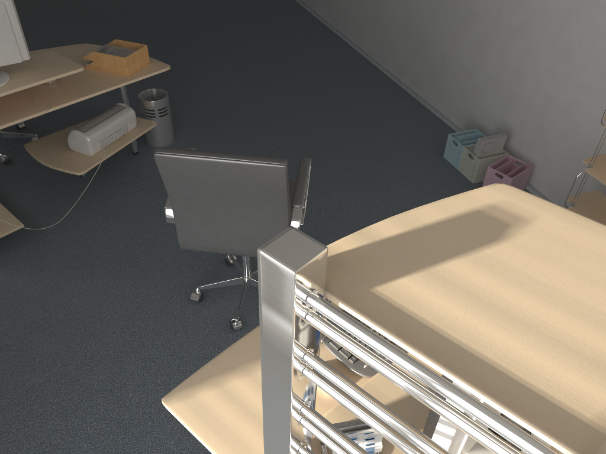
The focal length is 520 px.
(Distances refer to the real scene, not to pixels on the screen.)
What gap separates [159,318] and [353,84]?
3061mm

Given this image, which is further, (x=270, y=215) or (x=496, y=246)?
(x=270, y=215)

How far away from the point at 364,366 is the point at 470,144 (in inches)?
101

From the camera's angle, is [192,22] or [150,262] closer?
[150,262]

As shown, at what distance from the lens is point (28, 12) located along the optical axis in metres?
6.07

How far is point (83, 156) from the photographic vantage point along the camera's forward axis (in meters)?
3.26

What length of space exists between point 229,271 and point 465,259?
7.11 feet

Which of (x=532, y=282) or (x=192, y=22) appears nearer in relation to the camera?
(x=532, y=282)

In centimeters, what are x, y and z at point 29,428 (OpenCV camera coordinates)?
(-113, 83, 217)

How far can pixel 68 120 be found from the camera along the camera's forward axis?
416 cm

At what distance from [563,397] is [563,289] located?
21 cm

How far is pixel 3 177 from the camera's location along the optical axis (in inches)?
139

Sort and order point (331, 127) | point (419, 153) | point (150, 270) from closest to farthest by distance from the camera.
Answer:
point (150, 270) < point (419, 153) < point (331, 127)

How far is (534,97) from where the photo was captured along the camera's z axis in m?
3.42

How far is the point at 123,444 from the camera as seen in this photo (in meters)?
2.13

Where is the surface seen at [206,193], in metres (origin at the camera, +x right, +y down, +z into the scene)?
(-0.38, -0.13, 2.05)

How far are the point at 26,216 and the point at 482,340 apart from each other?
3.17m

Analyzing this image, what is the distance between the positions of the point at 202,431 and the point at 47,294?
1.72m

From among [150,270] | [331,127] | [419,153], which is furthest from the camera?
[331,127]

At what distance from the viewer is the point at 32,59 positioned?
2.88 m

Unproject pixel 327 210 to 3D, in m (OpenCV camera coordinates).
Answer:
(0.16, -0.11, 3.37)

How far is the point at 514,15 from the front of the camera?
3424 millimetres

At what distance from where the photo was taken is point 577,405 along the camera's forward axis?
2.18 feet
